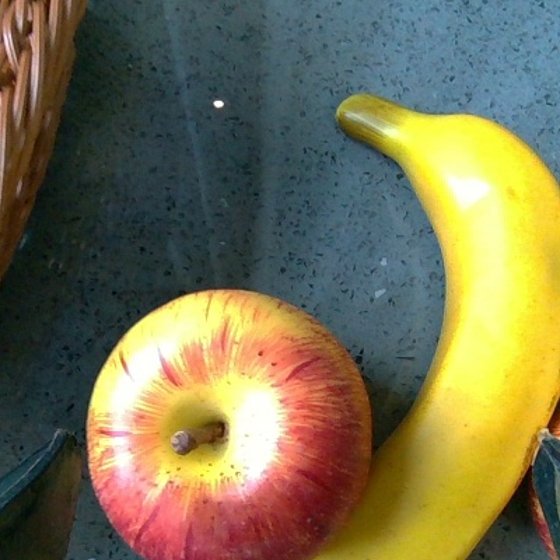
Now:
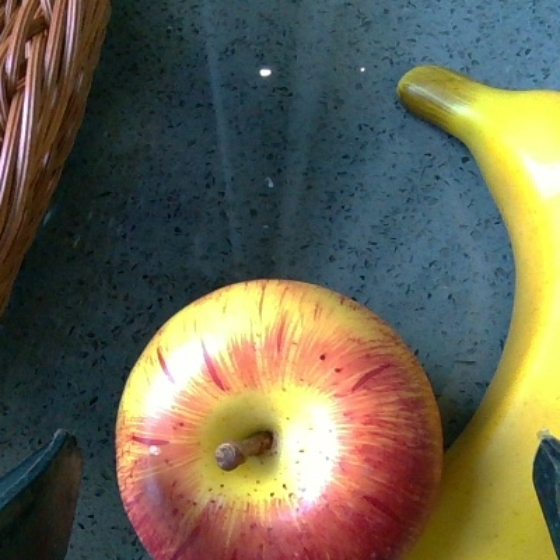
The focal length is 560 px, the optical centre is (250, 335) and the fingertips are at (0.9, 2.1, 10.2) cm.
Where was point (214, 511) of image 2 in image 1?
[172, 490]
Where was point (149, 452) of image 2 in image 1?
[114, 443]
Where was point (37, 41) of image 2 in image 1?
[6, 91]
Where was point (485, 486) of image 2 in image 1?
[415, 463]
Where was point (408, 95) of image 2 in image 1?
[345, 121]
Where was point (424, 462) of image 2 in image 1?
[350, 440]
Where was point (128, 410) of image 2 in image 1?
[96, 408]
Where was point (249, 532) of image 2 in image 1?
[203, 507]
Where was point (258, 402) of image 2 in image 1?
[207, 395]
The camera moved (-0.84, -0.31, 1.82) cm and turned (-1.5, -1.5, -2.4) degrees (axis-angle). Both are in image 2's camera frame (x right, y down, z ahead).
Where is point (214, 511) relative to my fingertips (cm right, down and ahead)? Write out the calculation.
Match in image 1: (172, 490)
Lens distortion: small
With the camera's turn undone = (172, 490) rotated by (1.5, 1.5, 2.4) degrees = (181, 471)
Shift in y = 471 - 511 = -40 px
Pixels from centre = 471 - 335 = 136 px
Depth = (focal length * move down - pixels from centre * move ahead) / shift = (560 * (-0.31) - 136 * 1.82) / (-40) = (-173.6 - 247.52) / (-40) = -421.12 / (-40) = 10.5 cm
Right of the camera = (x - centre x) * depth / focal length = (214 - 250) * 10.5 / 560 = -0.7 cm
Down from the camera = (y - centre y) * depth / focal length = (511 - 335) * 10.5 / 560 = 3.3 cm
From the fingertips = (right, down, depth) - fingertips = (-0.7, 3.3, 10.5) - (0.9, 2.1, 10.2) = (-1.6, 1.2, 0.3) cm
Would closing now pinch that exact spot? maybe
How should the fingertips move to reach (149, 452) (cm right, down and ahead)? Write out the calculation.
Match in image 1: (114, 443)
Lens distortion: small
With the camera's turn undone = (114, 443) rotated by (1.5, 1.5, 2.4) degrees = (126, 422)
Shift in y = 422 - 452 = -30 px
Pixels from centre = 422 - 335 = 87 px
Depth = (focal length * move down - pixels from centre * move ahead) / shift = (560 * (-0.31) - 87 * 1.82) / (-30) = (-173.6 - 158.34) / (-30) = -331.94 / (-30) = 11.1 cm
Right of the camera = (x - centre x) * depth / focal length = (149 - 250) * 11.1 / 560 = -2.0 cm
Down from the camera = (y - centre y) * depth / focal length = (452 - 335) * 11.1 / 560 = 2.3 cm
From the fingertips = (right, down, depth) - fingertips = (-2.0, 2.3, 11.1) - (0.9, 2.1, 10.2) = (-2.9, 0.2, 0.9) cm
Would closing now pinch that exact spot? maybe
